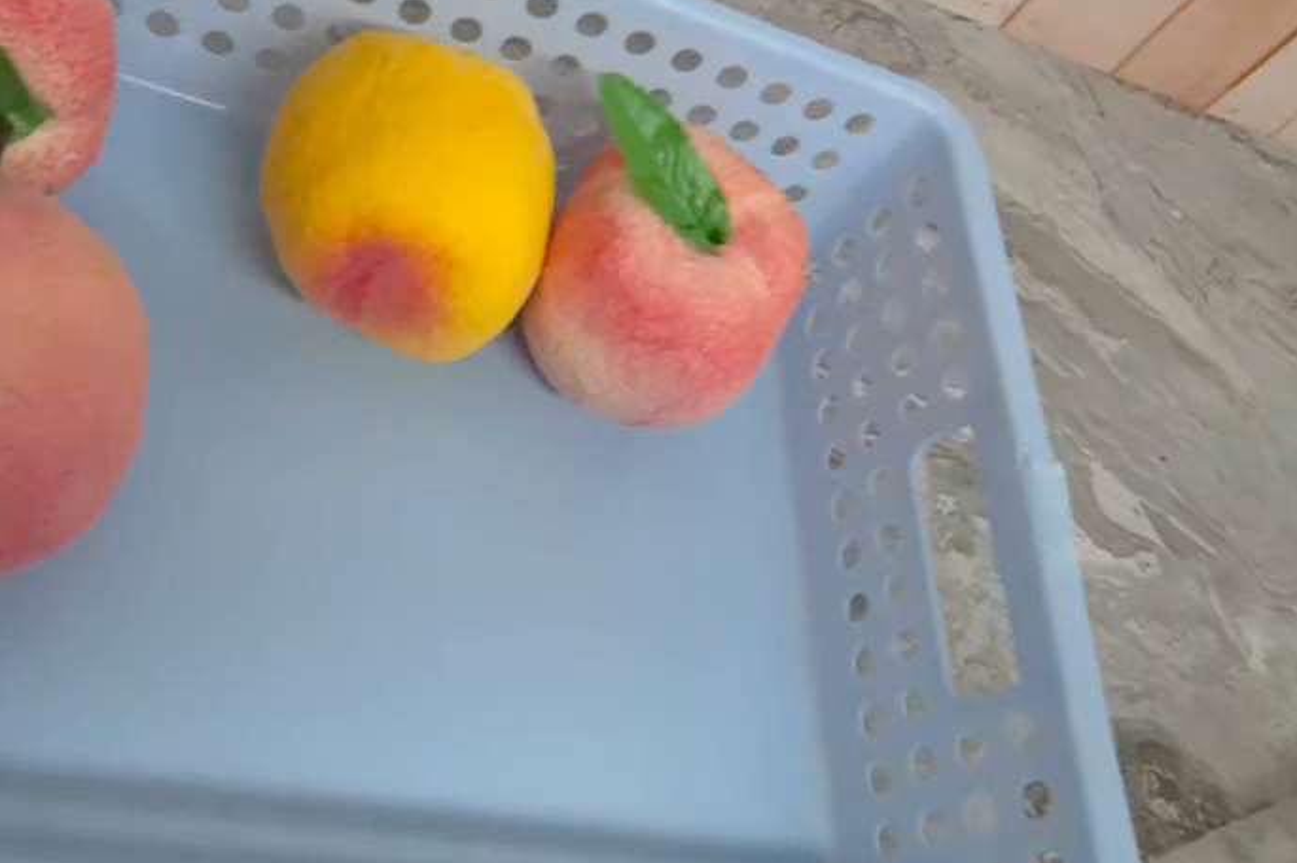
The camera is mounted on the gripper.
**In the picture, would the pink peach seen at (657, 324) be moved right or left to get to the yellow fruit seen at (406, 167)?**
left

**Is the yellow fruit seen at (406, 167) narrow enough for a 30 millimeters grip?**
Nope.

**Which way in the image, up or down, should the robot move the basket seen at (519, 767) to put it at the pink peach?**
up

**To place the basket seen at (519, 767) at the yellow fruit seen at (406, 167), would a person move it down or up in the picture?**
up

